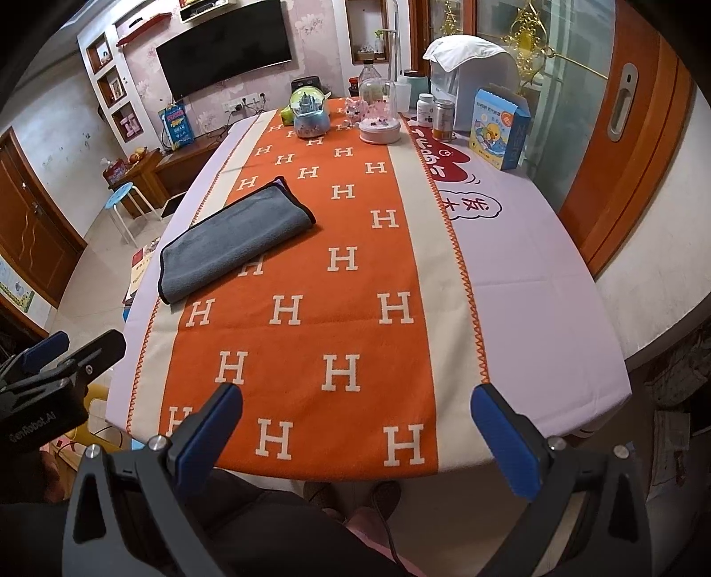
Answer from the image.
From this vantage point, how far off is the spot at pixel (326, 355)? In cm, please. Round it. 33 centimetres
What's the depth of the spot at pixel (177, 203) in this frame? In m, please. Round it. 1.92 metres
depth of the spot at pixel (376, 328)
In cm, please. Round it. 34 centimetres
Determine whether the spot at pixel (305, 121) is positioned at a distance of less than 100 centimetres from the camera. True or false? true
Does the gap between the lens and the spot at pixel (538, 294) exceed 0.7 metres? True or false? false
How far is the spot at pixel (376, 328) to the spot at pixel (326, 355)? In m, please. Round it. 0.07 metres
